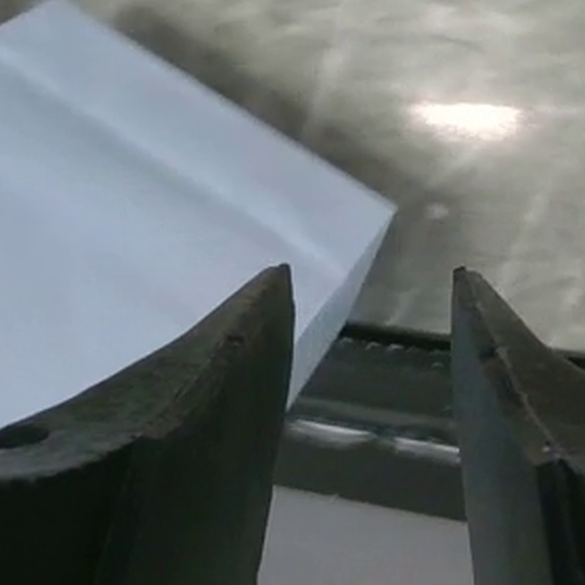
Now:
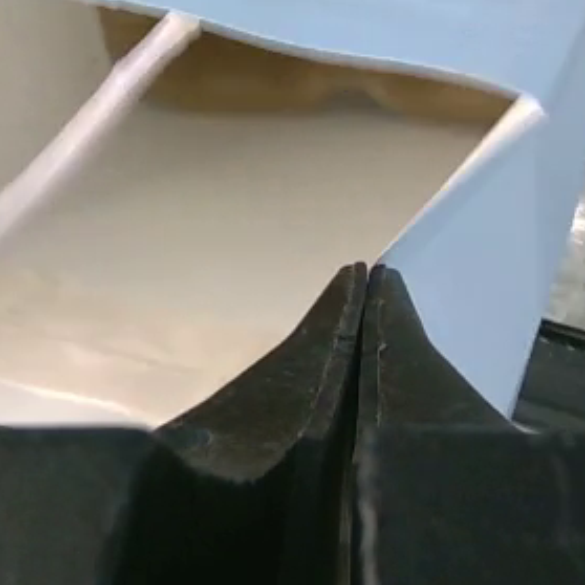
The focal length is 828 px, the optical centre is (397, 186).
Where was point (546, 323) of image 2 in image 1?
[348, 325]
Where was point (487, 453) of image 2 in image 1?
on the gripper
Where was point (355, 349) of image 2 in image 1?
on the gripper
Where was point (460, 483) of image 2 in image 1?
on the gripper
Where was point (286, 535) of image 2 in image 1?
on the gripper
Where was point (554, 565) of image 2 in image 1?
on the gripper
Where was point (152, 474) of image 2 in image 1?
on the gripper
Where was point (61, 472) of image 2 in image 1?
on the gripper
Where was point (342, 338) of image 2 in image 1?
on the gripper
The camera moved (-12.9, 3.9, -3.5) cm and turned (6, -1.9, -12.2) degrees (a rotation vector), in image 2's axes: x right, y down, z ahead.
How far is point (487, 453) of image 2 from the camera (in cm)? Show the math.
Same point in image 1: it moves with the camera, so can't triangulate
Depth by eye: about 3.4 cm
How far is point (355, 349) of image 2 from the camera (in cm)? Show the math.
Same point in image 1: it moves with the camera, so can't triangulate
Depth by eye: about 10.4 cm
